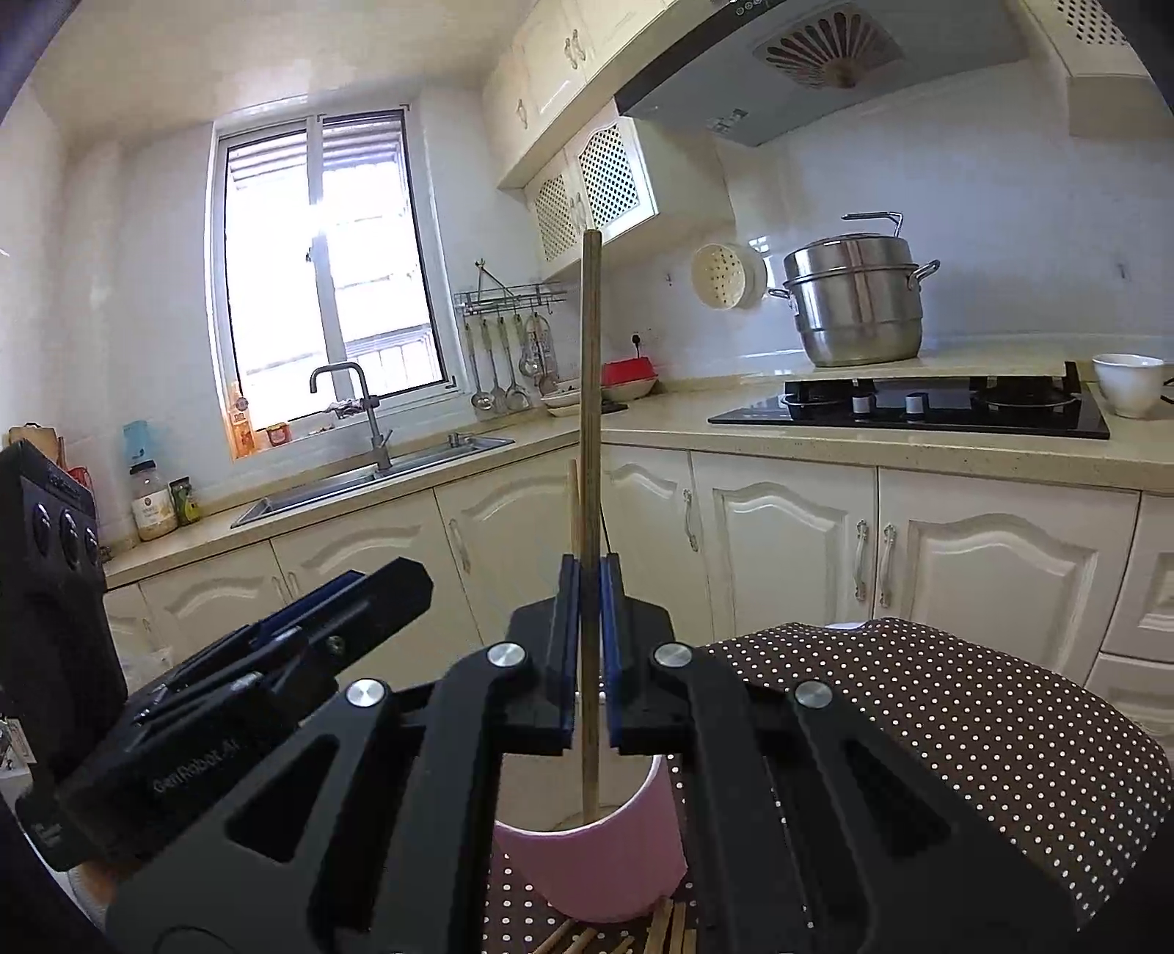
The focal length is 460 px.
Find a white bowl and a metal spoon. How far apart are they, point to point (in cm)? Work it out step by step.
White bowl: pixel (625, 392), depth ≈ 157.0 cm
Metal spoon: pixel (499, 392), depth ≈ 163.5 cm
Difference across the image ≈ 45.7 cm
Depth difference = 163.5 - 157.0 = 6.5 cm
Straight-line distance = √(difference across the image² + depth difference²) = √(45.7² + 6.5²) = 46.2 cm
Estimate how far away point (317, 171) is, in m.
1.211
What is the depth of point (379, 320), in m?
1.443
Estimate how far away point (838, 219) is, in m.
0.889
